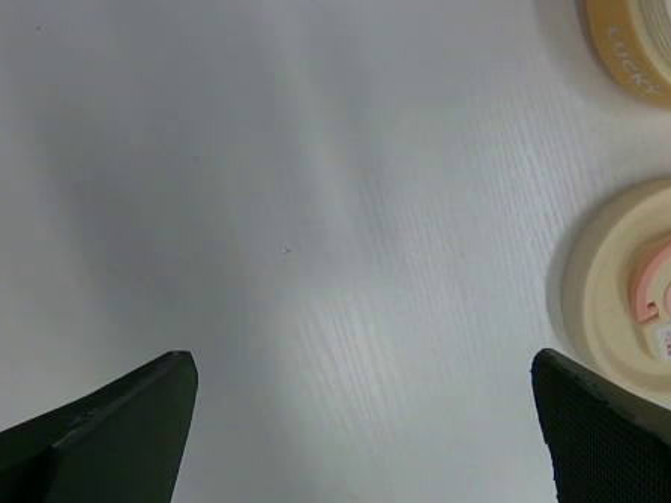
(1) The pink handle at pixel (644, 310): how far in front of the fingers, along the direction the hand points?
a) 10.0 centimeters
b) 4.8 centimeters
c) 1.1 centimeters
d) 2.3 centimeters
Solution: a
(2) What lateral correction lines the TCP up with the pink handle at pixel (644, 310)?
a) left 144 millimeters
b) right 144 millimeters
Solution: b
